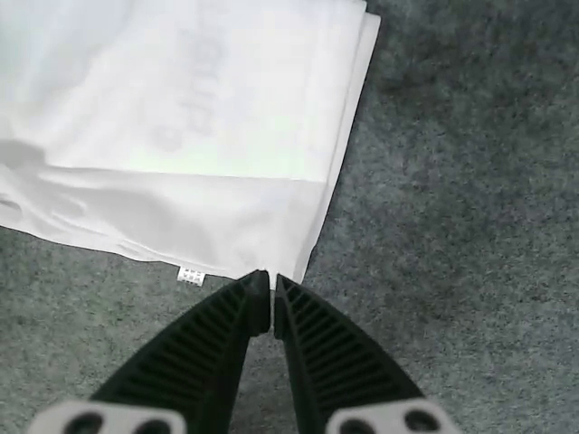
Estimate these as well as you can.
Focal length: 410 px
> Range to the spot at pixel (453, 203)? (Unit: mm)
217 mm
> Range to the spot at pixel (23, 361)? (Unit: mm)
256 mm
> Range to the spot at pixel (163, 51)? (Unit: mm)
189 mm
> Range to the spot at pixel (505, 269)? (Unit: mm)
232 mm
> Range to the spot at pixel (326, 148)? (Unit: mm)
205 mm
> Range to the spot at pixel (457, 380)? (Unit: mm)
261 mm
